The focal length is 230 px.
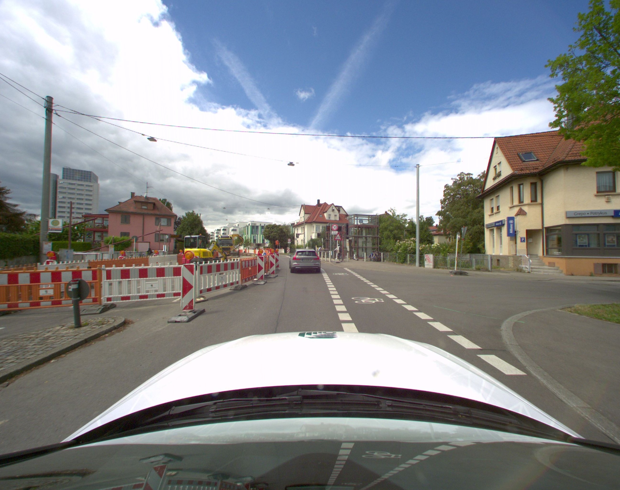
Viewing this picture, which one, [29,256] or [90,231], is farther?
[90,231]

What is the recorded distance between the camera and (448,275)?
13.8 m

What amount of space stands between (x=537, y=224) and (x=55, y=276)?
2659 cm

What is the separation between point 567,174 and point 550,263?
617 centimetres

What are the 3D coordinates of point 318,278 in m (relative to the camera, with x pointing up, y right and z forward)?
(-1.72, 0.22, 11.46)

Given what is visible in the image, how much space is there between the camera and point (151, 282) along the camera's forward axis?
1067 centimetres

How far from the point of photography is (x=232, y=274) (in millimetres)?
13576

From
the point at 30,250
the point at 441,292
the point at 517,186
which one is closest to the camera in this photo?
the point at 441,292

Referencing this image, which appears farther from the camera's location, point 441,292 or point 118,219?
point 118,219

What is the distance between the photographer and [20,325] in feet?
15.8

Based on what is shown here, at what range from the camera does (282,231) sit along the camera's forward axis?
5688cm

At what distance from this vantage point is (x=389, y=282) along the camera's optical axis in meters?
10.2

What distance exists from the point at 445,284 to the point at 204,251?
14.8m

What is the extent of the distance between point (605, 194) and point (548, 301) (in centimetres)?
1526

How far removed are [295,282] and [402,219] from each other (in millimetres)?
33912

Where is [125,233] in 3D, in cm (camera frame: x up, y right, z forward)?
(163, -3140, 3861)

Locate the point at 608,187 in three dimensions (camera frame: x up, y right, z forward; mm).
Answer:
(3674, 19386, 15284)

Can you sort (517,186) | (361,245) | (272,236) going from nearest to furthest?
(517,186)
(361,245)
(272,236)

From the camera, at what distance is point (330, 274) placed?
1331 cm

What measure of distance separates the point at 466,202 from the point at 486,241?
2114cm

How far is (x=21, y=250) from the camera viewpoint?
47.6 feet

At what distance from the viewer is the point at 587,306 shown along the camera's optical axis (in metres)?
6.08

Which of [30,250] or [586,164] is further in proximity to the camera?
[30,250]
